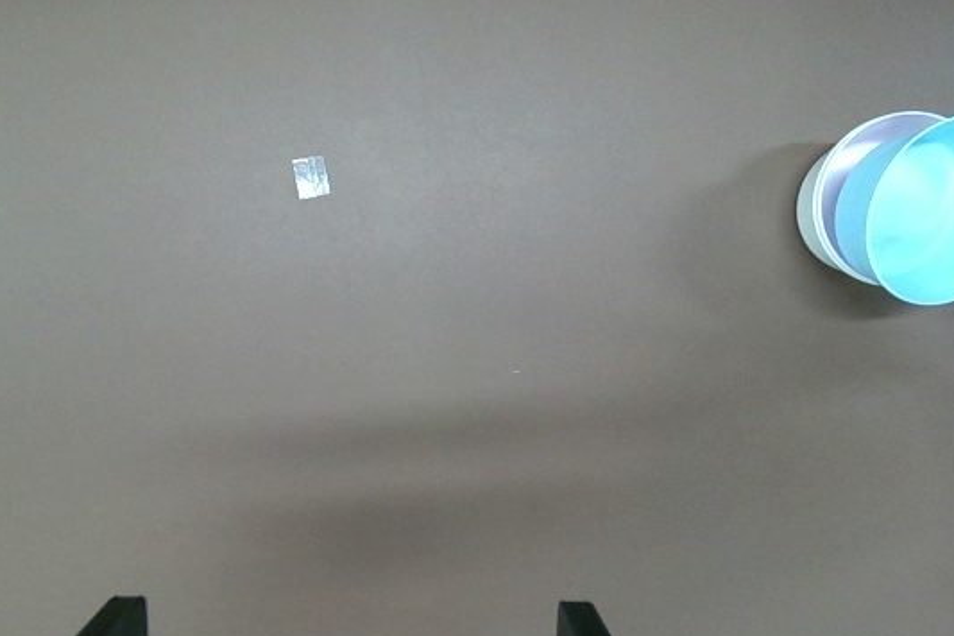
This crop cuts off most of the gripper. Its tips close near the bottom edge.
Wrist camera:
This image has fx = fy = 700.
Question: Based on this wrist cam shot, is the small white square scrap left of where the TCP is now?
Answer: Yes

Question: Vertical offset of the small white square scrap w.r.t. gripper axis, tool frame.
Answer: Up by 15.9 cm

Question: In the direction the gripper is pointing, how far off is the small white square scrap?
Answer: ~38.1 cm

